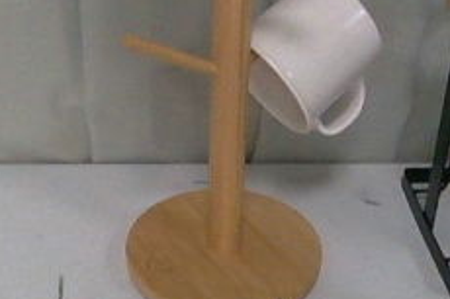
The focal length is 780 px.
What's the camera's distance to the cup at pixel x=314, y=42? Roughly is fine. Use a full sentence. The cup at pixel x=314, y=42 sits 44 centimeters from the camera.
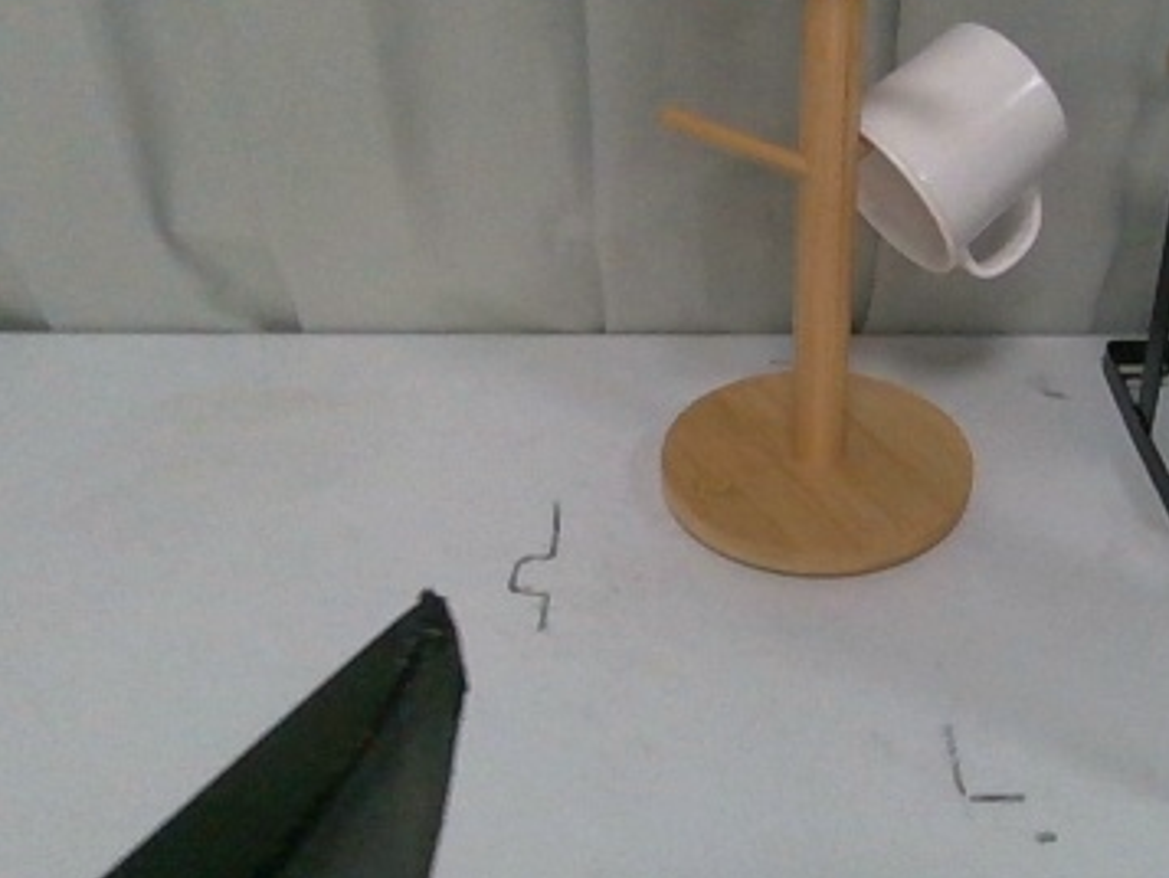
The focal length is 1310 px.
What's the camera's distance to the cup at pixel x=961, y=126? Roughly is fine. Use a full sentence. The cup at pixel x=961, y=126 sits 46 centimeters from the camera.
